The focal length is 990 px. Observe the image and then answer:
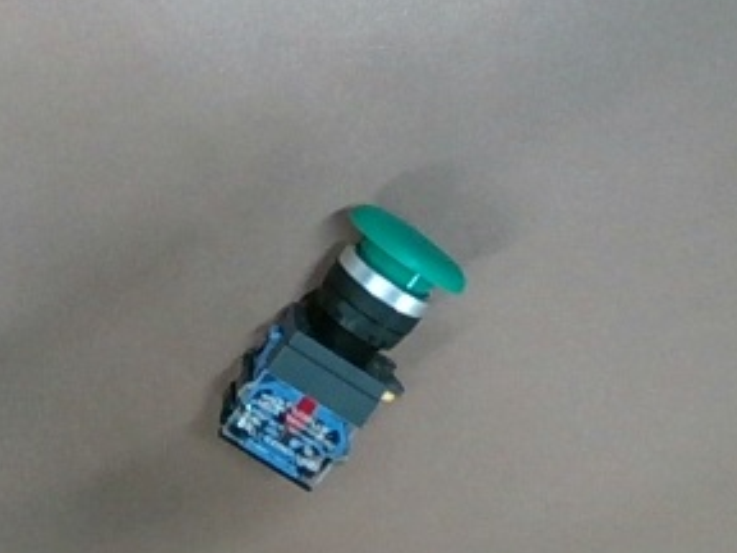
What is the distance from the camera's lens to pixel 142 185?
0.950 feet

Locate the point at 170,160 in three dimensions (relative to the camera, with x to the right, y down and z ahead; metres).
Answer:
(-0.059, -0.035, 0.288)

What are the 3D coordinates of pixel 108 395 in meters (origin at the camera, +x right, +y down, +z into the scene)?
(-0.082, 0.037, 0.305)

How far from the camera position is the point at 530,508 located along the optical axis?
1.090 ft

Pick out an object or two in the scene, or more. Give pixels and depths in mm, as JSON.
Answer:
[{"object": "button", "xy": [336, 354], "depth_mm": 282}]

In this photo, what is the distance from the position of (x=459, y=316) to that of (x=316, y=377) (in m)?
0.055

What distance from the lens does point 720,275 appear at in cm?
31.8

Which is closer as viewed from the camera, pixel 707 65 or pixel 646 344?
pixel 707 65

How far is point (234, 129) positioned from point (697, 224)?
14.2 centimetres

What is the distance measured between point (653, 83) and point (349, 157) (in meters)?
0.091

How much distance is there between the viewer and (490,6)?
288 millimetres

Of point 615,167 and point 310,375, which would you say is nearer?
point 310,375

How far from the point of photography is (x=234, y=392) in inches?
11.54

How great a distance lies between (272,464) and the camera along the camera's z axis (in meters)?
0.288

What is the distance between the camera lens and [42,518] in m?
0.313

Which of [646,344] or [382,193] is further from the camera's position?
[646,344]

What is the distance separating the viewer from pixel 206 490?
0.318 metres

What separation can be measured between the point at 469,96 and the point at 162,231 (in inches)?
3.91
